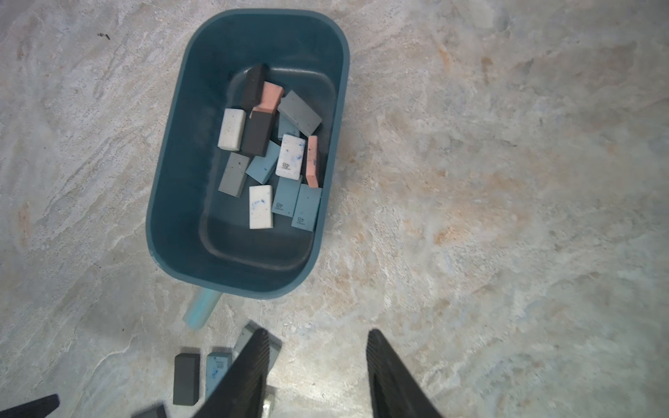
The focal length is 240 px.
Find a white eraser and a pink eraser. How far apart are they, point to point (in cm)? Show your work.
White eraser: at (259, 192), depth ≈ 25.6 cm
Pink eraser: at (273, 92), depth ≈ 26.8 cm
Offset in the image plane ≈ 10.8 cm
Depth offset = 26.8 - 25.6 = 1.2 cm
Straight-line distance = sqrt(offset in the image plane^2 + depth offset^2) = sqrt(10.8^2 + 1.2^2) = 10.9 cm
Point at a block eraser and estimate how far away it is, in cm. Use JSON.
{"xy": [293, 108], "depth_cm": 25.0}
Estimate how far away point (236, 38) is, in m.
0.25
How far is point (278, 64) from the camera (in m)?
0.28
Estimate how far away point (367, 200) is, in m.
0.25
